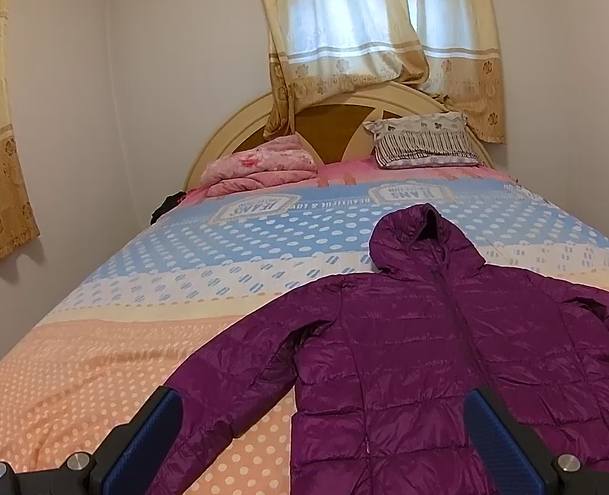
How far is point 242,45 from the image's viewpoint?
5.748 ft

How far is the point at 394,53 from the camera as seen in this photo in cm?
162.6

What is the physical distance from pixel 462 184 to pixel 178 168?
1.695m

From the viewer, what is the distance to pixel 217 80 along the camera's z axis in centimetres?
185.1

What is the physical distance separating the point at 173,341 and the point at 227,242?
0.447m

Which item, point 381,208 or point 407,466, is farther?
point 381,208

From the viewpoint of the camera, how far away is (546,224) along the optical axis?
30.93 inches

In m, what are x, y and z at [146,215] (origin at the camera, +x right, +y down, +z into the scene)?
(-1.117, -0.252, 2.219)

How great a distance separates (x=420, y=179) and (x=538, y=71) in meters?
1.248

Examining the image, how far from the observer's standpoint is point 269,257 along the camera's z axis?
2.617 ft

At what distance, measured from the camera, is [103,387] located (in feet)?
1.386

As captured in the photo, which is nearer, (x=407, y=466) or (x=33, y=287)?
(x=407, y=466)

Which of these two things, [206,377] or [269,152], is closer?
[206,377]

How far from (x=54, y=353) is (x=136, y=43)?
2.125m

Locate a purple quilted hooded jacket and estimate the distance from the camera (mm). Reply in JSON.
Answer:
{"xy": [428, 380], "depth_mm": 352}

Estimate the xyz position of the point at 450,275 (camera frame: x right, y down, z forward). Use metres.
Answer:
(0.269, 0.047, 0.583)

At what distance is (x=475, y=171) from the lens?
145.0 cm

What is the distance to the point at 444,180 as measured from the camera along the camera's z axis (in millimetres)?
1329
